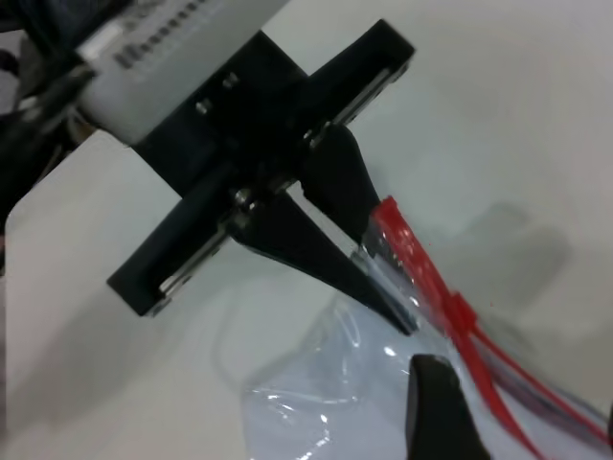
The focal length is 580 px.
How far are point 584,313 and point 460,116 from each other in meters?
0.163

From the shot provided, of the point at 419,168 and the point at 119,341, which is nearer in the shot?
the point at 419,168

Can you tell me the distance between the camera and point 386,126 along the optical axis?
42.2cm

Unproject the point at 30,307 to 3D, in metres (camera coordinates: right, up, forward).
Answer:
(-0.259, -0.069, 0.562)

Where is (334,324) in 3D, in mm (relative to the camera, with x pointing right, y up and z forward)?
(20, -54, 351)

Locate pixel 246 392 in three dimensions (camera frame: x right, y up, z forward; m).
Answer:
(-0.034, -0.098, 0.362)

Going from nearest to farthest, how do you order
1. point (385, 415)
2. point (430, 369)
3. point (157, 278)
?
point (430, 369), point (157, 278), point (385, 415)

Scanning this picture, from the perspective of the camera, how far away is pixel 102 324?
0.484 m

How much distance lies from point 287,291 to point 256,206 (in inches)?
7.78

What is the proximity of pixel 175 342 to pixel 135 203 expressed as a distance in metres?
0.183

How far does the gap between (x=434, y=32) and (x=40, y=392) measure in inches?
16.78

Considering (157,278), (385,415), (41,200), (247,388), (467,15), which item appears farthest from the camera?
(41,200)

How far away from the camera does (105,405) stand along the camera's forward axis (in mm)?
429

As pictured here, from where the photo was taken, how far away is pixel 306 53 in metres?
0.529

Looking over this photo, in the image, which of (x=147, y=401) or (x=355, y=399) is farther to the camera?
(x=147, y=401)

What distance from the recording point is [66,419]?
17.58 inches

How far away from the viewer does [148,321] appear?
0.453 metres

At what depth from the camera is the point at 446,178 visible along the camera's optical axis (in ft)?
1.201

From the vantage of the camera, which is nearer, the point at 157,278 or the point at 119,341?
the point at 157,278

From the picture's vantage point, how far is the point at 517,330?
0.952ft

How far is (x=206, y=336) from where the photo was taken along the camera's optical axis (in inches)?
16.09

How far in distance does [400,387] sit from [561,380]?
7.8 centimetres

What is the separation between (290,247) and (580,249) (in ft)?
0.574
